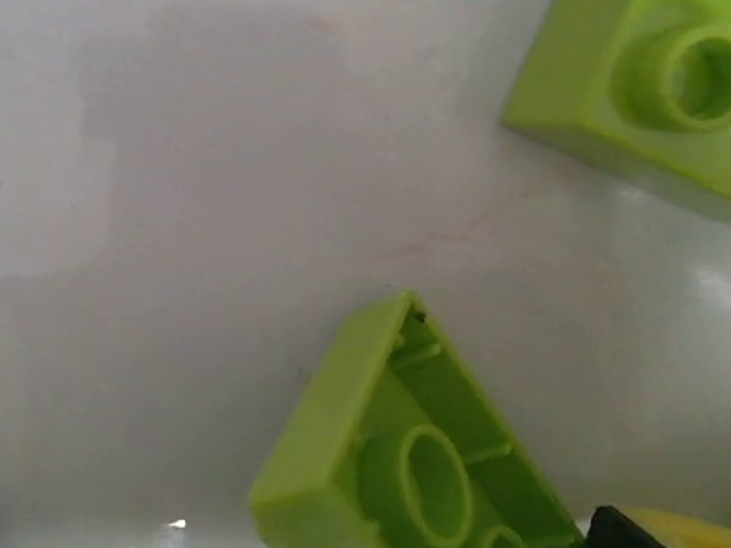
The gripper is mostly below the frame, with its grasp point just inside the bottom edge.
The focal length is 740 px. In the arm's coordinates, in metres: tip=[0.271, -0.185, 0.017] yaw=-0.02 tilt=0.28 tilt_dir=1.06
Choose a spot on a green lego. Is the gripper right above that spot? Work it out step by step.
Green lego: pixel (397, 489)
Going straight down, the gripper lands at: (286, 540)
Error right in the image ≈ 0.008 m
Error up in the image ≈ 0.019 m
Image right, in the arm's axes = (cos(yaw), sin(yaw)) = (cos(-0.02), sin(-0.02)) = (1.000, -0.020)
Image up, in the arm's axes = (-sin(yaw), cos(yaw)) = (0.020, 1.000)
Move = error right * image right + error up * image up = 0.008 * (1.000, -0.020) + 0.019 * (0.020, 1.000) = (0.008, 0.019) m
Goal = tip + move = (0.271, -0.185) + (0.008, 0.019) = (0.279, -0.166) m
Length of the move = sqrt(0.008^2 + 0.019^2) = 0.021 m
Lined up (within 0.02 m)? 0.021 >= 0.02, so no
